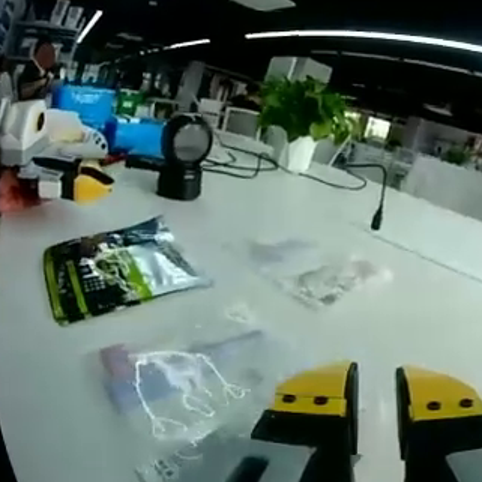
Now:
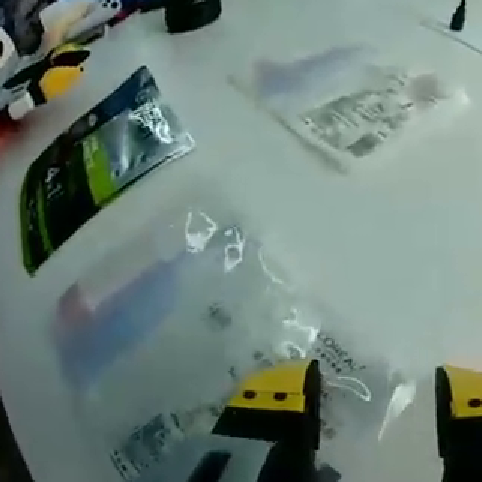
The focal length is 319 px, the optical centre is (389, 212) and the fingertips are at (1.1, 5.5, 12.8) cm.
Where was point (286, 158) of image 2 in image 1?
[280, 303]
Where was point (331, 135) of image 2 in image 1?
[306, 292]
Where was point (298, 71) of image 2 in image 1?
[274, 250]
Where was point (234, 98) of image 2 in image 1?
[234, 260]
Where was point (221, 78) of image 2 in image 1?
[218, 244]
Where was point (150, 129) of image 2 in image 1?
[176, 263]
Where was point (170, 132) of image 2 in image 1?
[193, 270]
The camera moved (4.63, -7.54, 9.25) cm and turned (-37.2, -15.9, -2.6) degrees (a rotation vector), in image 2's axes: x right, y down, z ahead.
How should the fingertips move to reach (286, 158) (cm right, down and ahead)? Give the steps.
In image 1: (280, 303)
Lens distortion: large, but it has little effect on this depth
Corrected for the turn = (280, 303) rotated by (37.2, 15.9, 2.6) degrees = (374, 84)
Disparity in x = 374 - 286 = 88 px
Pixels from centre = 374 - 389 = -15 px
Depth = (focal length * move right - pixels from centre * move ahead) / disparity = (319 * 4.63 - (-15) * 9.25) / 88 = (1476.97 - (-138.75)) / 88 = 1615.72 / 88 = 18.4 cm
Right of the camera ≈ -6.3 cm
Down from the camera ≈ -3.3 cm
Offset = (right, down, depth) - fingertips = (-6.3, -3.3, 18.4) - (1.1, 5.5, 12.8) = (-7.4, -8.8, 5.6) cm
Is that point where the fingertips would close? no
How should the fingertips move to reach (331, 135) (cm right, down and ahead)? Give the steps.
In image 1: (306, 292)
Lens distortion: small
Corrected for the turn = (306, 292) rotated by (37.2, 15.9, 2.6) degrees = (399, 73)
Disparity in x = 399 - 331 = 68 px
Pixels from centre = 399 - 389 = 10 px
Depth = (focal length * move right - pixels from centre * move ahead) / disparity = (319 * 4.63 - 10 * 9.25) / 68 = (1476.97 - 92.5) / 68 = 1384.47 / 68 = 20.4 cm
Right of the camera ≈ -3.9 cm
Down from the camera ≈ -5.1 cm
Offset = (right, down, depth) - fingertips = (-3.9, -5.1, 20.4) - (1.1, 5.5, 12.8) = (-5.0, -10.6, 7.6) cm
Is that point where the fingertips would close? no
